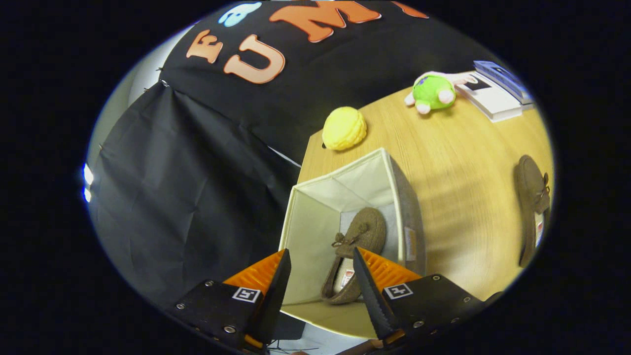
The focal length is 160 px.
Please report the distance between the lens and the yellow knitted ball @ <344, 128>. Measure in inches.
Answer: 17 in, roughly.
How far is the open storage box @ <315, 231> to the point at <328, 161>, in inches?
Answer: I'd say 13 in.
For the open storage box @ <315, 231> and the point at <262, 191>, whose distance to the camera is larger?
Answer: Probably the point at <262, 191>.
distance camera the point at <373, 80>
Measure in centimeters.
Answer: The point at <373, 80> sits about 49 cm away.
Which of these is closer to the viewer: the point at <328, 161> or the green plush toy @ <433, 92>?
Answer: The green plush toy @ <433, 92> is nearer the lens.
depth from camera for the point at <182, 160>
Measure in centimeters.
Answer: Maybe 58 cm.
